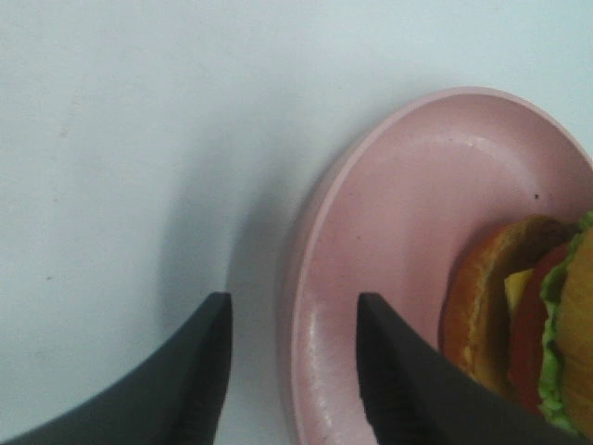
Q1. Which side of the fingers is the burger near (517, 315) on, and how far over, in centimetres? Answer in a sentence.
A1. The TCP must translate sideways to align with the burger near (517, 315), by 8.4 cm to the right.

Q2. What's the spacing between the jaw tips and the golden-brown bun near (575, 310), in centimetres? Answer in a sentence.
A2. Measured from the fingertips, the golden-brown bun near (575, 310) is 9.9 cm away.

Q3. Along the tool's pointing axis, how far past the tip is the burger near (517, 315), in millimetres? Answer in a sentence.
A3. Depth-wise, along the approach, the burger near (517, 315) lies in front of the fingers by 45 mm.

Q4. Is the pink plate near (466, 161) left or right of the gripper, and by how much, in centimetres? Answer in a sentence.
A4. The lateral move that lines the hand up with the pink plate near (466, 161) is 8.5 cm to the right.

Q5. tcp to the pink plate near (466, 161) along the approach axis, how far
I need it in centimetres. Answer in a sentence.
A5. The approach-axis offset between the TCP and the pink plate near (466, 161) is 11.5 cm.

